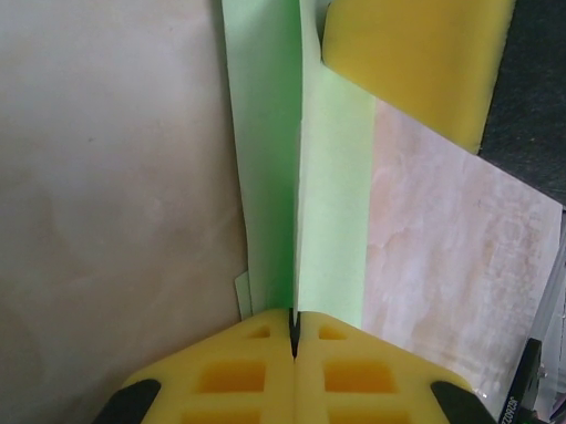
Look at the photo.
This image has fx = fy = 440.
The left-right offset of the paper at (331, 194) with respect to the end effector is 0.9 centimetres to the right.
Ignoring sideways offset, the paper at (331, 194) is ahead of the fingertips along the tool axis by 2.4 centimetres.
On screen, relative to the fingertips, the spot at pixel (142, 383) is lower.
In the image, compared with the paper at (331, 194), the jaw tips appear lower.
